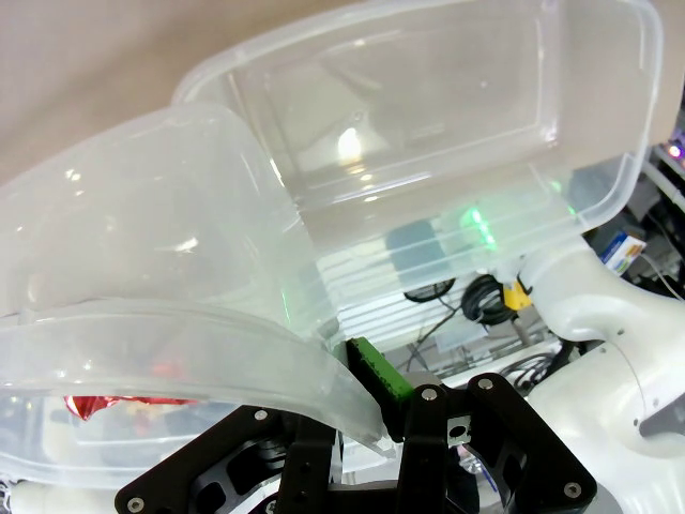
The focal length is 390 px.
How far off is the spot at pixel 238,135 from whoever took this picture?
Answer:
28 centimeters
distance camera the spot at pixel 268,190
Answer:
31 centimeters
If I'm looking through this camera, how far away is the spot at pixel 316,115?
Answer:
29 centimeters
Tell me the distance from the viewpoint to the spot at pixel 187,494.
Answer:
7 centimeters
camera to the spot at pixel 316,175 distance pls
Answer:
33 centimeters
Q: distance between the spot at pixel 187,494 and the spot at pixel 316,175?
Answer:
29 centimeters
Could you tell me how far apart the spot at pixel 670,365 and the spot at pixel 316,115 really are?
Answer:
46 centimeters
